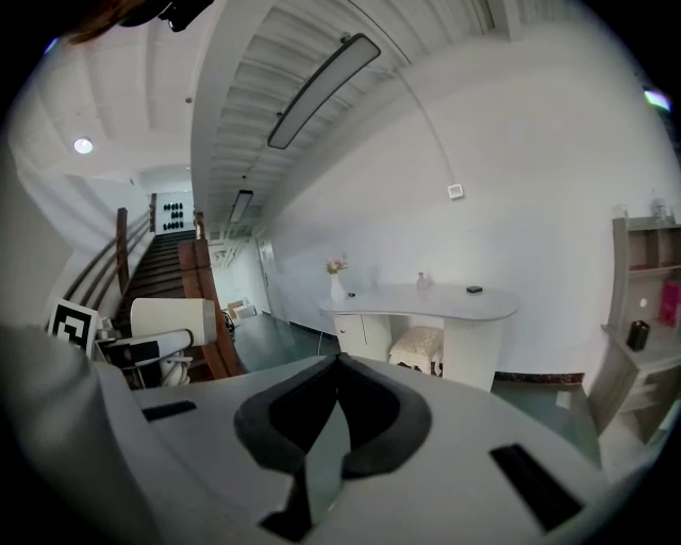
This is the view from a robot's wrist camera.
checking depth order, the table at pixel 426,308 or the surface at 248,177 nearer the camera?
table at pixel 426,308

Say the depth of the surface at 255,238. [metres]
3.705

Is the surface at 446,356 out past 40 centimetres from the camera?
Yes

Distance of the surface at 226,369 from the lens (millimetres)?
687

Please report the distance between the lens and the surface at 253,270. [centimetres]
427.3

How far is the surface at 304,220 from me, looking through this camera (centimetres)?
204.7

